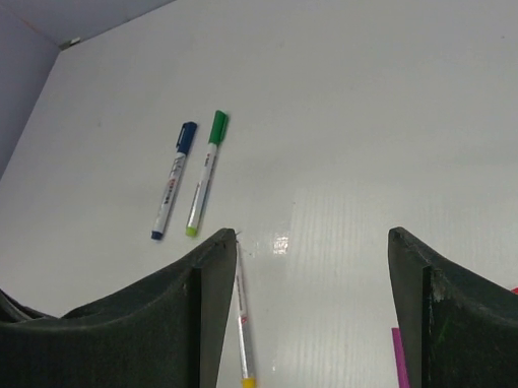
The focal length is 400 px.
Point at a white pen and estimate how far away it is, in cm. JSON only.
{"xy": [187, 133], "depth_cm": 45.2}
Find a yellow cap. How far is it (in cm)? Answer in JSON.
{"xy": [248, 382], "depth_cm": 29.4}
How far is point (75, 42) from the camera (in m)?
0.78
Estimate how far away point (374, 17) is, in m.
0.40
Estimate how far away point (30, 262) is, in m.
0.51
